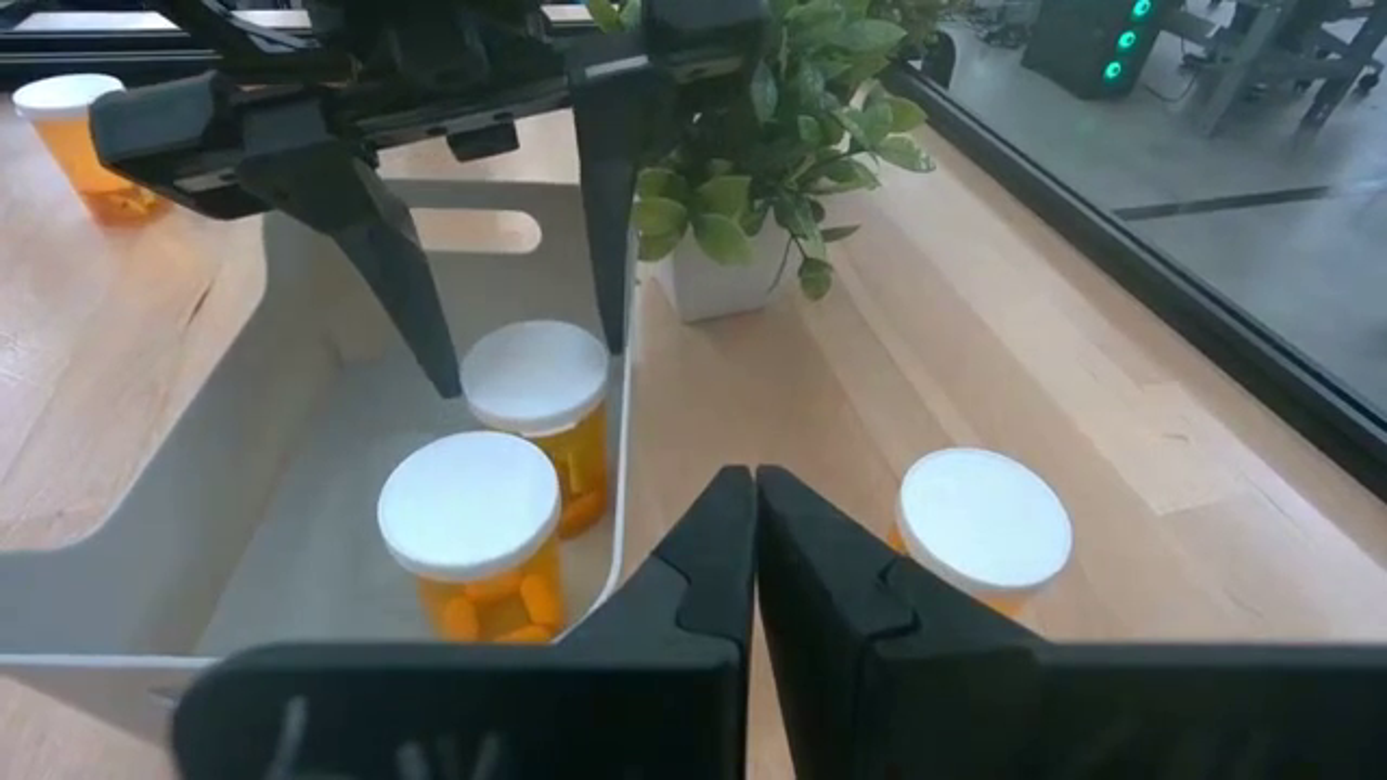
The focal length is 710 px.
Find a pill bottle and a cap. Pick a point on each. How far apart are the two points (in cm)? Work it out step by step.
Pill bottle: pixel (469, 495), depth ~ 18.8 cm
Cap: pixel (984, 518), depth ~ 19.3 cm
Difference across the image ~ 14.0 cm
Depth difference = 19.3 - 18.8 = 0.5 cm
Straight-line distance = sqrt(difference across the image**2 + depth difference**2) = sqrt(14.0**2 + 0.5**2) = 14.0 cm
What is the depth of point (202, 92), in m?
0.18
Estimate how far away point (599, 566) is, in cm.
24.9
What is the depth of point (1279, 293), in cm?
215.0
